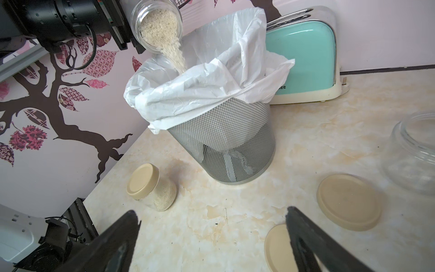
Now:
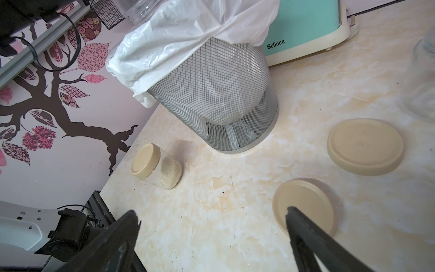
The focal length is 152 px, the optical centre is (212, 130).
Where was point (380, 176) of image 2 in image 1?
[360, 232]
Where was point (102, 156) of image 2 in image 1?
[91, 162]
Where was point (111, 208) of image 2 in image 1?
[95, 221]
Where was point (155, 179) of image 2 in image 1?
[149, 200]
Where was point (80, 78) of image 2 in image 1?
[82, 82]
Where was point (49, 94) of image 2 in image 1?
[47, 95]
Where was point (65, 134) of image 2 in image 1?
[57, 136]
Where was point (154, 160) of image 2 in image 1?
[152, 183]
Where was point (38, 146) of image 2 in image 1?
[25, 146]
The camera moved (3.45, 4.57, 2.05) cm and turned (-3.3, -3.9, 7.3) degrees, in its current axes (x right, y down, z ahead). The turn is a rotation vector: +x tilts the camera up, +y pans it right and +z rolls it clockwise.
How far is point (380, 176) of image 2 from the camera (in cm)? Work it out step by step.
Same point in image 1: (360, 232)
Lens distortion: small, but non-square pixels can throw off triangulation
Depth ≈ 21.2 cm
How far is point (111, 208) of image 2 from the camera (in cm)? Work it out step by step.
Same point in image 1: (95, 221)
Lens distortion: small, but non-square pixels can throw off triangulation
Depth ≈ 53.9 cm
